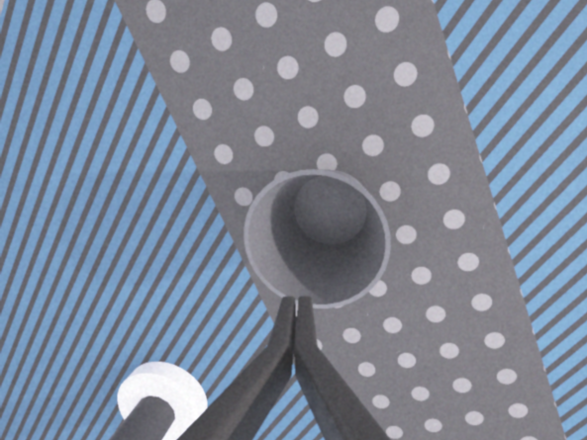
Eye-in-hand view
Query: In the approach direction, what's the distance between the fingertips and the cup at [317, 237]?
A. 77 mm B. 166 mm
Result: B
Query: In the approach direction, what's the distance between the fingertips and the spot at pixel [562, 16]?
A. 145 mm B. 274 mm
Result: A
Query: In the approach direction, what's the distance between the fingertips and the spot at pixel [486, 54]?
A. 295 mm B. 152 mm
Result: B
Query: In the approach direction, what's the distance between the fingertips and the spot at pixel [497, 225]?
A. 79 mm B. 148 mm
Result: B
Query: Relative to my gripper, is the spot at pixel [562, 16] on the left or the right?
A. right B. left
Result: A
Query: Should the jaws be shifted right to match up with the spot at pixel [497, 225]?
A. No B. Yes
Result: B
